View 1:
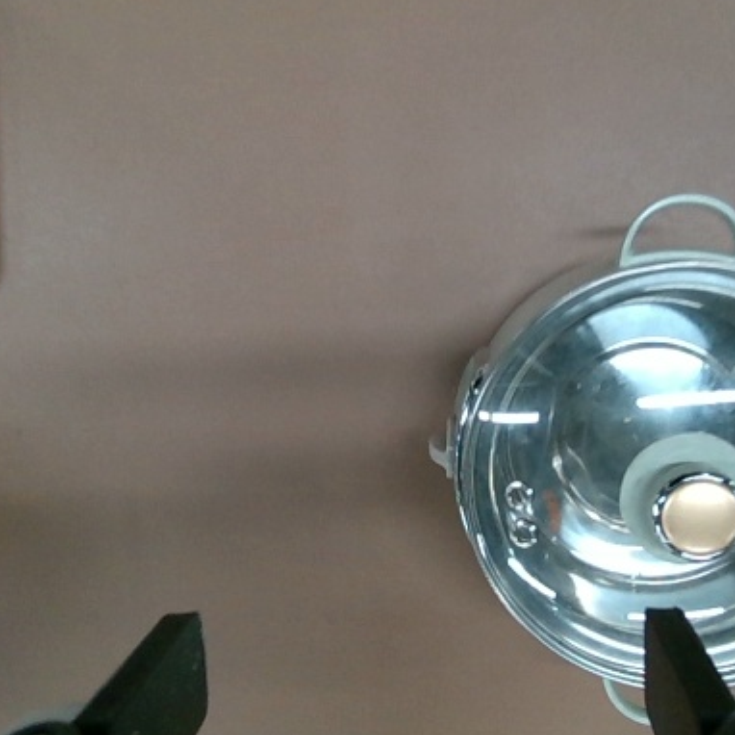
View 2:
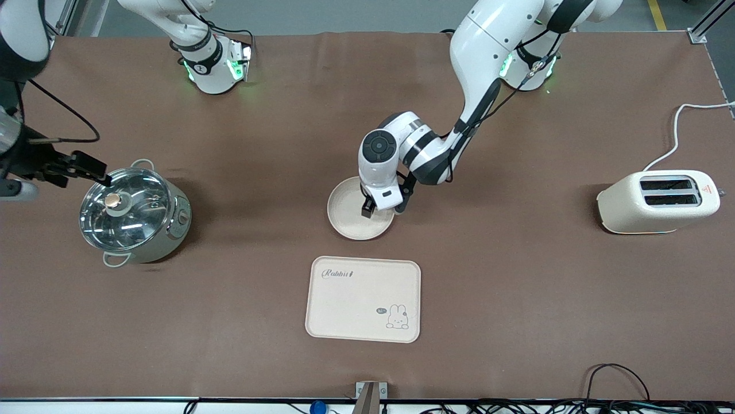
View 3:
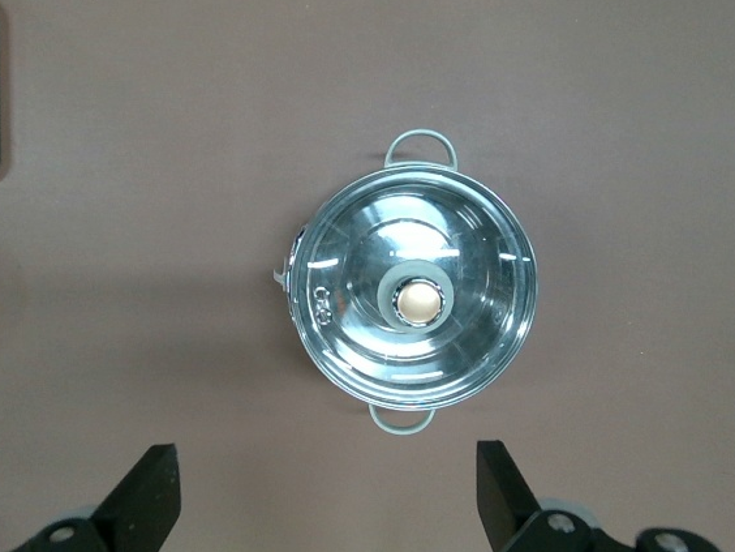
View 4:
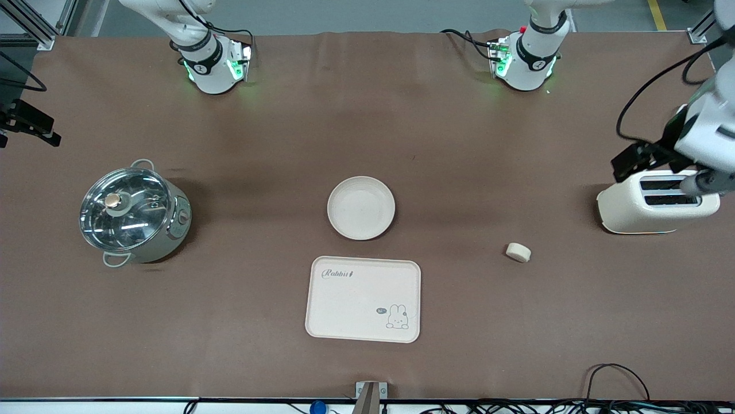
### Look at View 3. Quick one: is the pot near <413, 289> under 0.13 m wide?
No

